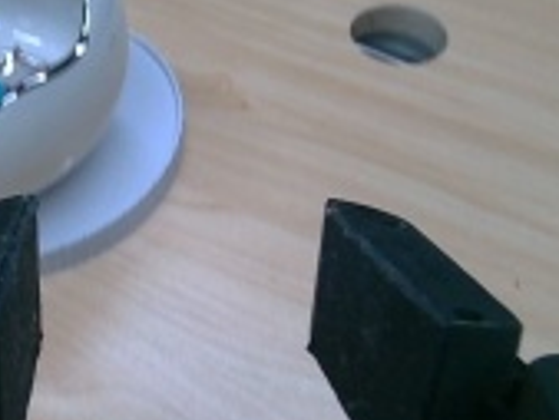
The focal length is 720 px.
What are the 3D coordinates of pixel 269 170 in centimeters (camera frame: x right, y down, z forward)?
(-0.6, -1.8, 33.5)

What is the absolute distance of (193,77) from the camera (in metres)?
0.368

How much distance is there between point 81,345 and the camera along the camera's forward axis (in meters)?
0.268

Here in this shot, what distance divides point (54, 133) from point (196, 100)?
4.84 inches

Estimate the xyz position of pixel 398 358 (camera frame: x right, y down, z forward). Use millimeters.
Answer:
(13, 17, 86)

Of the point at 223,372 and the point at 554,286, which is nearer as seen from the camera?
the point at 223,372

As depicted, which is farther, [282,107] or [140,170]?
[282,107]

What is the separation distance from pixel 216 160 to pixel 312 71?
0.080m

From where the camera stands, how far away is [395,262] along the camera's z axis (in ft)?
0.296

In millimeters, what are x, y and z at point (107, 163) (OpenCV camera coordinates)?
(-75, -20, 308)

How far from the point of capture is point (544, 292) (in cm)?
30.9

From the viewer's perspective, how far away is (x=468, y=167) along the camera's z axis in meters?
0.348

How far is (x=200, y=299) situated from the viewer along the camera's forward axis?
11.31 inches

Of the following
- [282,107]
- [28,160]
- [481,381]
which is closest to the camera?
[481,381]

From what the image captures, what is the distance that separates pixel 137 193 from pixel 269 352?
8.5cm

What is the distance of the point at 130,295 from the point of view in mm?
285

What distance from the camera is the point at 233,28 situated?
39.7 cm

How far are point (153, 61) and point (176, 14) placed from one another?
57 mm

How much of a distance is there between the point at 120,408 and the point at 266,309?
2.74 inches

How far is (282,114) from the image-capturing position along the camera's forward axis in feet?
1.175

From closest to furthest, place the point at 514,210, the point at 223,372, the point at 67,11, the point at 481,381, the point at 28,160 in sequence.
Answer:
the point at 481,381
the point at 28,160
the point at 223,372
the point at 67,11
the point at 514,210

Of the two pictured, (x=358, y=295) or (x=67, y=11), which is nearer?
(x=358, y=295)

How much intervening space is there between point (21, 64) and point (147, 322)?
0.130m
